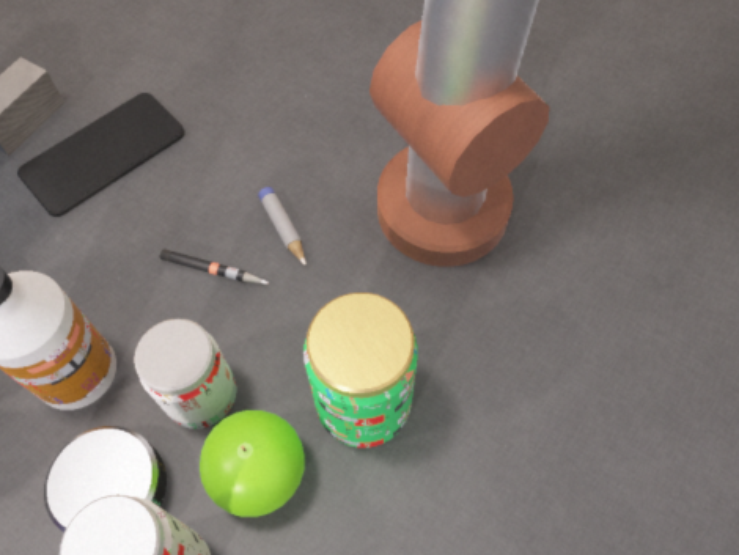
the pen at (209,266) or the jar at (186,373) farther away:
The pen
the marker at (282,222) distance from viewpoint:
68 centimeters
estimated depth of point (49,392):
57 centimeters
point (219,315) camera range:
65 centimeters
which farther point (55,330) or point (14,181):
Point (14,181)
